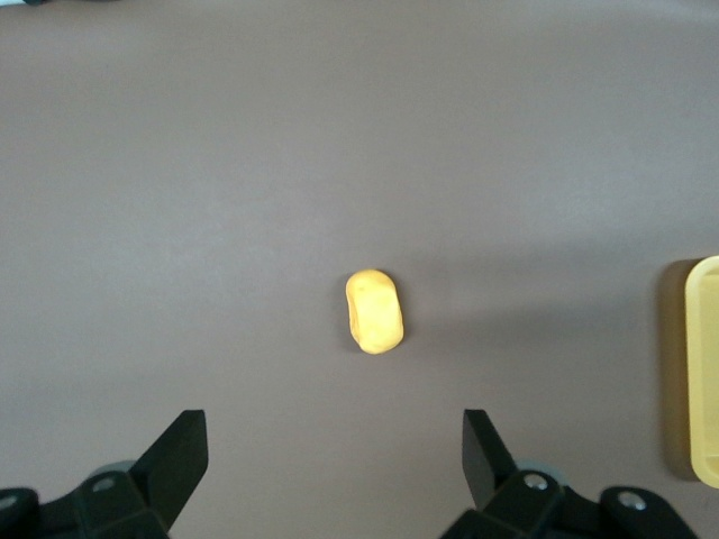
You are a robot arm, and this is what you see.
**Given the potato seen at (373, 311) and the point at (89, 363), return the one closer to the camera.**
potato seen at (373, 311)

**Is the point at (402, 335) more than 250 mm from where the picture was taken? Reply YES or NO.**
YES

**Please report the distance between the lens and the point at (161, 143). Measure in mm. Leave out the unit.**
485

**What distance separates the point at (209, 327) from the camera? Measure in mm. Leave out the unit.**
498

**Find the distance between the point at (301, 213) and the potato seen at (373, 311). Measure in mm. Leave out the unit.**
145

**Checking: how far is the point at (301, 213) from my camera right now? Measure in mm. Leave out the unit.**
488

**depth of the point at (49, 314)
Measure in mm. Leave out the unit.**
501

**Need depth of the point at (298, 313) from the camera. Measure in mm. Leave out the unit.**
495

